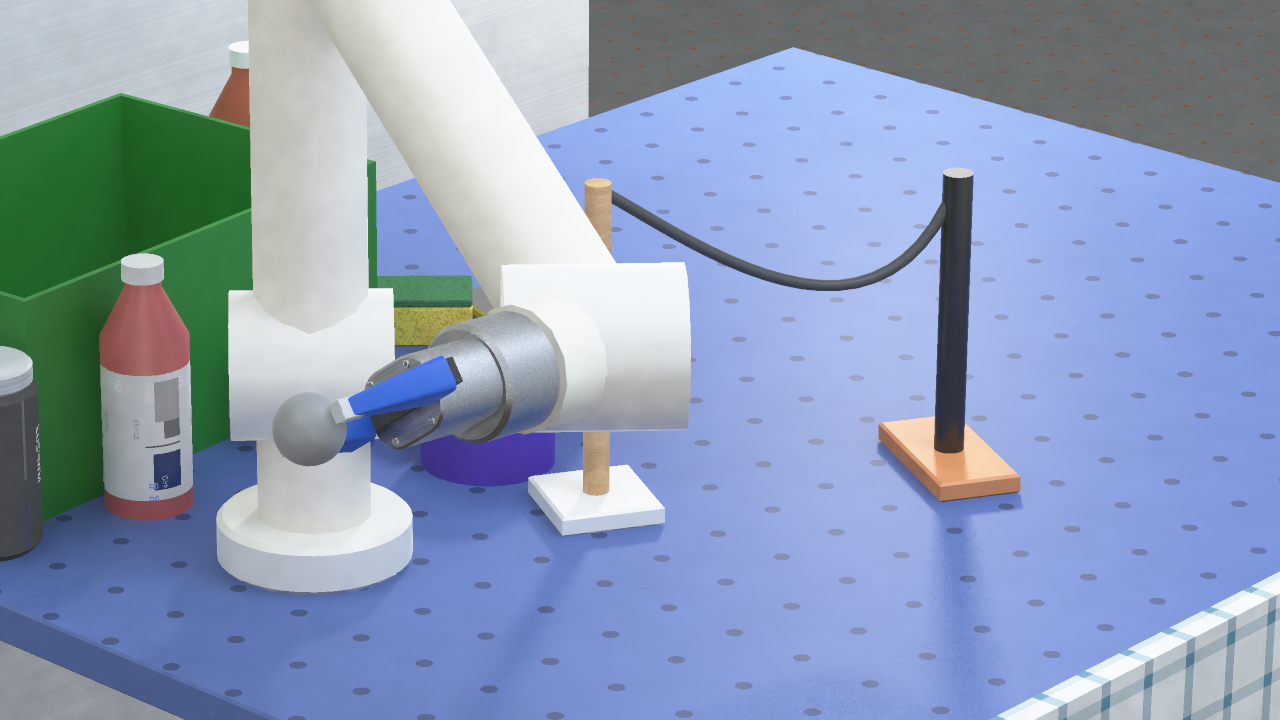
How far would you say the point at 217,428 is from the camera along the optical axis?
3.712 m

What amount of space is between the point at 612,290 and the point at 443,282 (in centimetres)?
86.8

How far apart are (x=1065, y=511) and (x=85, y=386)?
0.705 metres

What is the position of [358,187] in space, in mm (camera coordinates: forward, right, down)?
(3420, -191, -117)

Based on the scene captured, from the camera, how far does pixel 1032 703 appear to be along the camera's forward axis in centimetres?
305.7

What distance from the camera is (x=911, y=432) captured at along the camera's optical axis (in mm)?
3709

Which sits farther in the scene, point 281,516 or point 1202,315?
point 1202,315

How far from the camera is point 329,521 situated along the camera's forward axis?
347.3cm

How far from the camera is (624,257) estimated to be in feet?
13.423

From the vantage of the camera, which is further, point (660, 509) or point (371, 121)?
point (371, 121)

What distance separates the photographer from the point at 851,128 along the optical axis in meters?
4.398

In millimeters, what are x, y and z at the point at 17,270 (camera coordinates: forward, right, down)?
(3880, -479, -69)

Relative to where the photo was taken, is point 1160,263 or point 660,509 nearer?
point 660,509

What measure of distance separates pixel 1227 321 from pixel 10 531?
1025 mm

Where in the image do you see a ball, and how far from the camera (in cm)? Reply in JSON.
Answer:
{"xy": [307, 429], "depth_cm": 289.8}

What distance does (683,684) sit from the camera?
3335 mm

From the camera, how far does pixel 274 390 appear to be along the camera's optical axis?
3420 mm

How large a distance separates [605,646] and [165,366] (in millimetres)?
394
